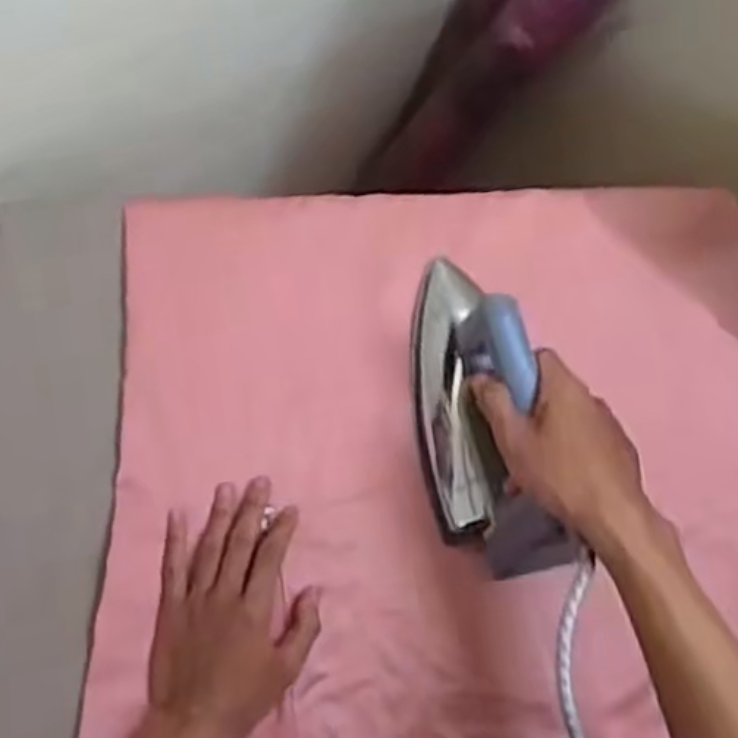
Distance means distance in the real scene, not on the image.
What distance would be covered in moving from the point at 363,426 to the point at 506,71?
1.466ft

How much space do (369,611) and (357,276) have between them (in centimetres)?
24.3

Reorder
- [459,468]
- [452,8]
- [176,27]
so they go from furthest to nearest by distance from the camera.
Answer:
[452,8], [176,27], [459,468]

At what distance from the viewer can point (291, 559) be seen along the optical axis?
65.5cm

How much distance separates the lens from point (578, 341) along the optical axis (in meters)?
0.768

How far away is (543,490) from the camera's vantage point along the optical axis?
0.573 meters

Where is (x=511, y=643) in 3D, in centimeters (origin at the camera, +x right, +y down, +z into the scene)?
(9.0, 18.3, 66.4)

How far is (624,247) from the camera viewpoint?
75.2 centimetres

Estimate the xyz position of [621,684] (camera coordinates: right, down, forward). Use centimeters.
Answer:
(15.8, 20.4, 65.6)

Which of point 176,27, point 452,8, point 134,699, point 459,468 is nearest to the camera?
point 134,699

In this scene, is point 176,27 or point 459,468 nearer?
point 459,468

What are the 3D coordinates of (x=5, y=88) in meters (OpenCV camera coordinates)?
(-0.284, -0.219, 0.699)

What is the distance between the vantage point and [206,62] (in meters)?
0.811

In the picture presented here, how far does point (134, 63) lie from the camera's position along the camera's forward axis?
0.775 metres

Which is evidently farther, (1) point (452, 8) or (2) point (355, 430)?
(1) point (452, 8)

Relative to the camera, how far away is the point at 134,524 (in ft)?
2.101

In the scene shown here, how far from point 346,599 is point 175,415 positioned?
0.173m

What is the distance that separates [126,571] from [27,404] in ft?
0.451

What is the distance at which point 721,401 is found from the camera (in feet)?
2.454

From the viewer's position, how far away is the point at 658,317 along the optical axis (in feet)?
2.484

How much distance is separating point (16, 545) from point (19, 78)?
36.1 cm

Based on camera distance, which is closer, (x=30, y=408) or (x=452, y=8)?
(x=30, y=408)

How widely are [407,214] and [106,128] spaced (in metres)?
0.269
